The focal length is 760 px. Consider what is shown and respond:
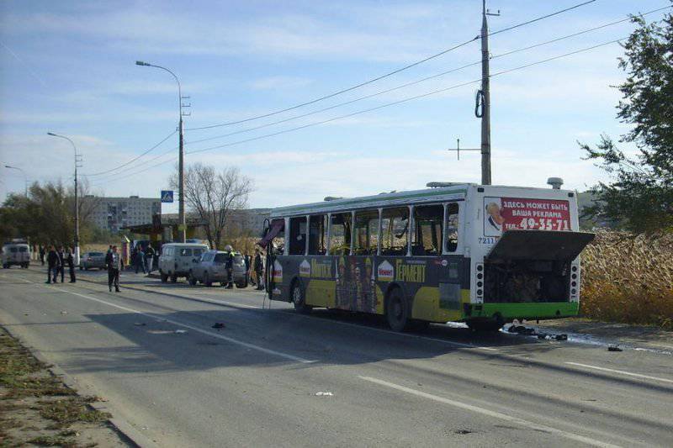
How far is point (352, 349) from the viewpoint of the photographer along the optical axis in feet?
44.3

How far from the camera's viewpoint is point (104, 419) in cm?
766

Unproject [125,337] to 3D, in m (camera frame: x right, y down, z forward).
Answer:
(-4.09, 2.20, 14.78)

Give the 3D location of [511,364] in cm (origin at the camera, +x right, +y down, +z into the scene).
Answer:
(270, 217, 1177)

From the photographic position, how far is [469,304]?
45.4ft

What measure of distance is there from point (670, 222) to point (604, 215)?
4.78ft

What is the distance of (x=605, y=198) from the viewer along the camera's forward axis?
18.3m

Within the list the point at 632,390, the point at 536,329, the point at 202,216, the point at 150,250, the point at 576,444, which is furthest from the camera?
the point at 202,216

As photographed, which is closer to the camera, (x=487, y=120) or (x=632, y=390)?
(x=632, y=390)

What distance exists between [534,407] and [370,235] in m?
9.16

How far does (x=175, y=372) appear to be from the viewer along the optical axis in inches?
424

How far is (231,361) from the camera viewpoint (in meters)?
11.8

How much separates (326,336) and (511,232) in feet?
14.2

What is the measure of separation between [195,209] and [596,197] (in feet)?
171

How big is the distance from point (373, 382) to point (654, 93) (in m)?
11.4

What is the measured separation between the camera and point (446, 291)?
1448 cm

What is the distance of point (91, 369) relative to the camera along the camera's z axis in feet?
36.4

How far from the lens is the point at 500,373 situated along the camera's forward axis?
10844mm

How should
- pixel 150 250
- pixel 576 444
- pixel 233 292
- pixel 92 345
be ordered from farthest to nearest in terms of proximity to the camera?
1. pixel 150 250
2. pixel 233 292
3. pixel 92 345
4. pixel 576 444

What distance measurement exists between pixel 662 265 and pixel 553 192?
665 cm

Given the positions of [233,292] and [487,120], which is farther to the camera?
[233,292]

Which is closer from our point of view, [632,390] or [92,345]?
[632,390]

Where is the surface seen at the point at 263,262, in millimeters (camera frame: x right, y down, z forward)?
(-3467, 1844, 36281)
